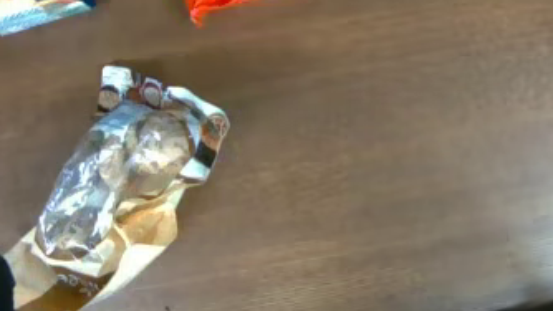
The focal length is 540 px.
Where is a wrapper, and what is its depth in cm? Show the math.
Position in the image: (146, 149)
Edges: (58, 178), (172, 238)
Size in pixels = sqrt((172 - 58)^2 + (238 - 178)^2) = 129 px
Actual size ≈ 8.8 cm
Distance = focal length * actual size / size in pixels = 540 * 8.8 / 129 = 36.8 cm
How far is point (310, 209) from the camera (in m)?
0.422
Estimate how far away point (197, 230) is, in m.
0.413
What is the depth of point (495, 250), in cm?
43.2
